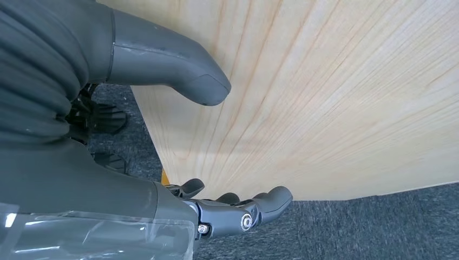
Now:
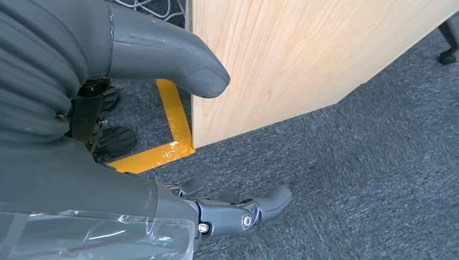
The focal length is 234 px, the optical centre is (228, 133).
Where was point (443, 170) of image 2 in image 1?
out of view
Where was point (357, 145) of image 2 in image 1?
[354, 257]
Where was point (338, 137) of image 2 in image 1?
[335, 240]
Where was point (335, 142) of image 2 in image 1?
[329, 244]
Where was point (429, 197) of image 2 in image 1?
out of view
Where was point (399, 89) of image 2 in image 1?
[423, 206]
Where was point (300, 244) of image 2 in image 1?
out of view
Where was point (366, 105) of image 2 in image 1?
[378, 213]
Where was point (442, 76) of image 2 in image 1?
out of view
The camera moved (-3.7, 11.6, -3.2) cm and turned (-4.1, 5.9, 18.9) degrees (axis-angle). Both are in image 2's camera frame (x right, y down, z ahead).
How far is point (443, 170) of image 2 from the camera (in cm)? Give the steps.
Match in image 1: out of view, so can't triangulate
Estimated depth ≈ 63.5 cm
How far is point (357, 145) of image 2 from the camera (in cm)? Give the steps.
Match in image 1: (354, 257)
Lens distortion: small
Without the rotation = (354, 257) rotated by (4.1, -5.9, -18.9) degrees = (349, 191)
Shift in y = 191 − 145 = 46 px
Pixels from centre = 191 − 133 = 58 px
Depth = (focal length × move down − pixels from centre × move ahead) / shift = (234 × 11.6 − 58 × (-3.2)) / 46 = (2714.4 − (-185.6)) / 46 = 2900 / 46 = 63.0 cm
